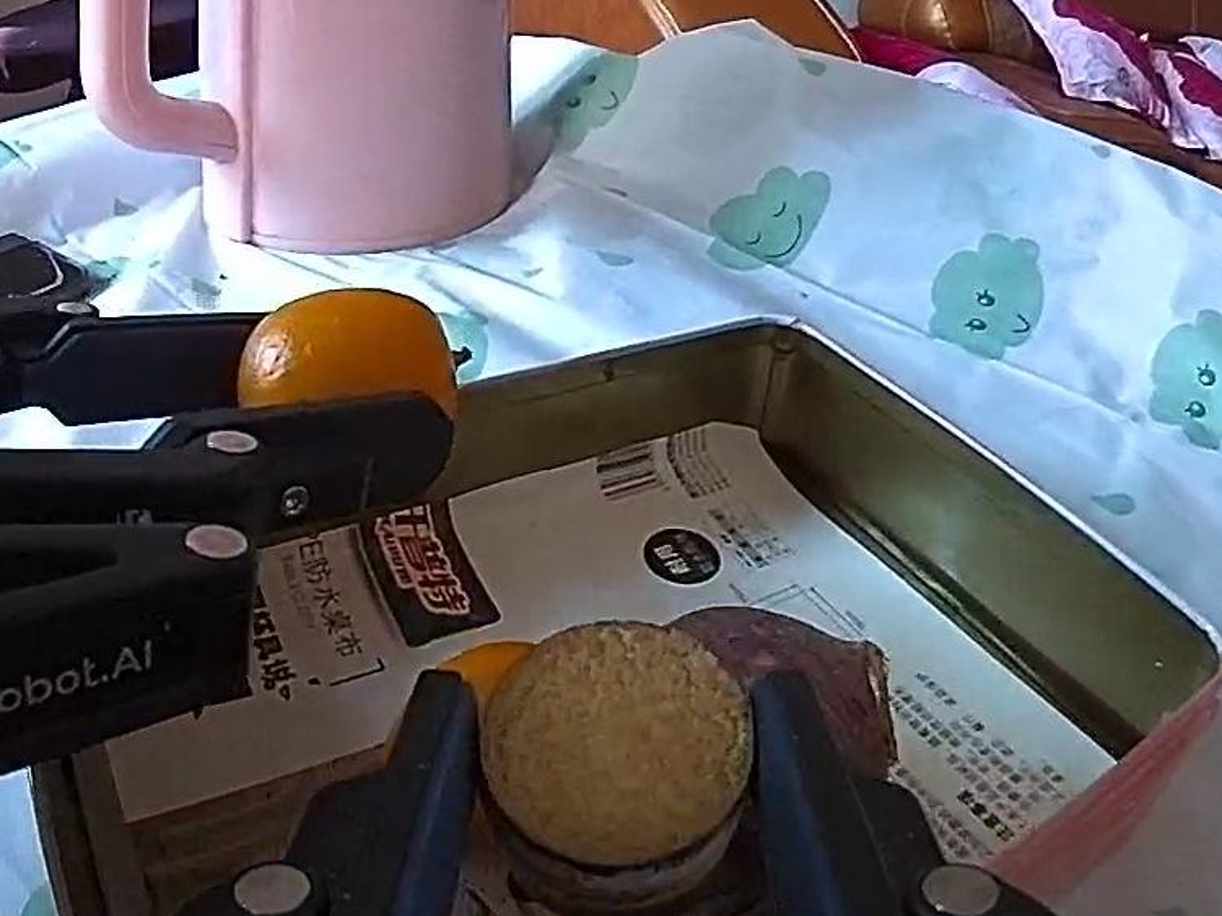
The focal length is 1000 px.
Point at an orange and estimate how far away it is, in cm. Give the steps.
Position in the image: (334, 345)
Edge pixels: (246, 344), (453, 354)
Size in the image = sqrt((453 - 246)^2 + (354 - 344)^2) = 207 px
Actual size: about 3.7 cm
Distance from the camera = focal length * actual size / size in the image = 1000 * 3.7 / 207 = 17.9 cm
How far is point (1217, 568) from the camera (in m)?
0.254
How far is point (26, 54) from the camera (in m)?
1.439
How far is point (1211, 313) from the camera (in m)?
0.331
